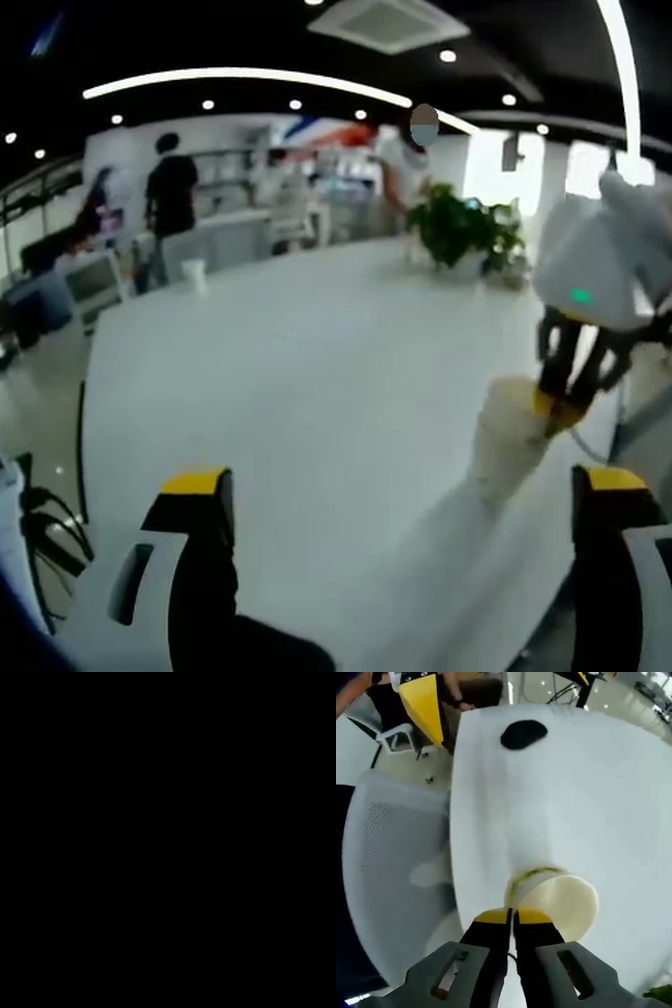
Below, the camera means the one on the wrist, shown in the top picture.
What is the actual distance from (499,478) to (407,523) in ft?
0.333

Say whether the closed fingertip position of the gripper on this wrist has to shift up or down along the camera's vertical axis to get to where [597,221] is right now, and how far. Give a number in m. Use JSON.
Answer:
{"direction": "up", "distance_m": 0.109}

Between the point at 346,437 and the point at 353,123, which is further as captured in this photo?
the point at 353,123

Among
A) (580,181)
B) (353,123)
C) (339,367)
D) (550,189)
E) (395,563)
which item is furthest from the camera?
(353,123)

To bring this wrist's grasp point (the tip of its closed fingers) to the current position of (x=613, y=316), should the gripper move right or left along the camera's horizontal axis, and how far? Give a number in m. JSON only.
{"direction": "right", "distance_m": 0.109}

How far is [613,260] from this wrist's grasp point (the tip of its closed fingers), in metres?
0.138

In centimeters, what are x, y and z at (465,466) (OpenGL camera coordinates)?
(14.7, -15.5, -30.1)

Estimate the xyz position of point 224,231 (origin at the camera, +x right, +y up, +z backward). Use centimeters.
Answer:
(-43.8, 39.1, -103.6)

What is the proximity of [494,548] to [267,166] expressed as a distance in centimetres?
532.6

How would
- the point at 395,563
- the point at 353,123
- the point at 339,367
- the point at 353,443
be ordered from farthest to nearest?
the point at 353,123
the point at 339,367
the point at 353,443
the point at 395,563

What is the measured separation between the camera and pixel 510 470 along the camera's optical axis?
210 millimetres

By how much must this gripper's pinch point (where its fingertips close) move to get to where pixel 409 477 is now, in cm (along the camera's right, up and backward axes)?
(5.6, -10.4, -17.7)

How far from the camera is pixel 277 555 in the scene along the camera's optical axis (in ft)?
0.737

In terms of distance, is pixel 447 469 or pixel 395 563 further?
pixel 447 469

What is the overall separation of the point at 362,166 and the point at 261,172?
6.591 feet

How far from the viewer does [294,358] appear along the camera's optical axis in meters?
0.521

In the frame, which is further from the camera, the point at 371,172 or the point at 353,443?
the point at 371,172

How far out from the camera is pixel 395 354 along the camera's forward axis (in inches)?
20.46

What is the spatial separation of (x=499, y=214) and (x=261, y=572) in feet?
3.173

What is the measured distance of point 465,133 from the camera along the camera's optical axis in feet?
14.709

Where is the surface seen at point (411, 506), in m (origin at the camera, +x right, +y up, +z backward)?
(0.072, -0.177, -0.266)

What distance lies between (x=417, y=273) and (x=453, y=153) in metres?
5.605

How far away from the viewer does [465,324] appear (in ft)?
2.020

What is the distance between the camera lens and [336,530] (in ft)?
0.817

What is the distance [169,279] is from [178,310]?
283 mm

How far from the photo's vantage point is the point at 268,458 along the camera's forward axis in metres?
0.333

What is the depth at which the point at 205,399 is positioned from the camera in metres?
0.428
